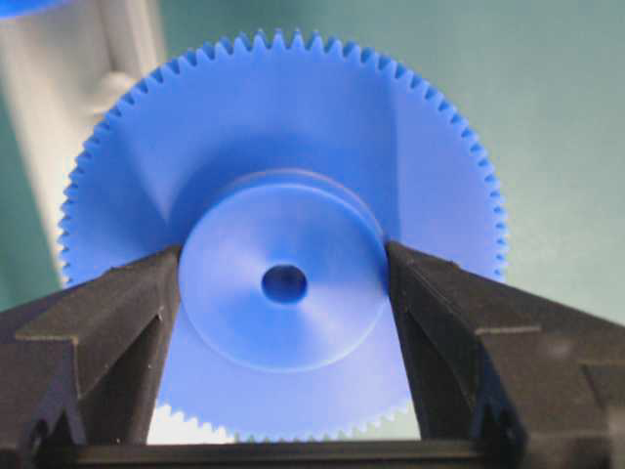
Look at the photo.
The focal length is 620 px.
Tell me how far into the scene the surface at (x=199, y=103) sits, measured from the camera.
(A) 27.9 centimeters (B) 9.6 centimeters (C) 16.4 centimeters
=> (C) 16.4 centimeters
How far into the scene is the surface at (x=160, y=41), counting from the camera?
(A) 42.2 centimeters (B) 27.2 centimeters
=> (B) 27.2 centimeters
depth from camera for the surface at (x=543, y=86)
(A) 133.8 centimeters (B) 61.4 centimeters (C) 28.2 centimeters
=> (C) 28.2 centimeters
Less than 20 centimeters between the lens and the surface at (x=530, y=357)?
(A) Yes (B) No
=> (A) Yes
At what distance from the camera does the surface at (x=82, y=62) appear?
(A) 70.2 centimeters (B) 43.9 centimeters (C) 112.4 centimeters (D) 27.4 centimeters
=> (D) 27.4 centimeters
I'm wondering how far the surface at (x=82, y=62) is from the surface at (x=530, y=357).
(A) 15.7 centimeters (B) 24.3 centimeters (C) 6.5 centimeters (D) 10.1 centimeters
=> (B) 24.3 centimeters
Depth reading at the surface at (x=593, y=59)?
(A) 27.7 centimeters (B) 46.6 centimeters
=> (A) 27.7 centimeters
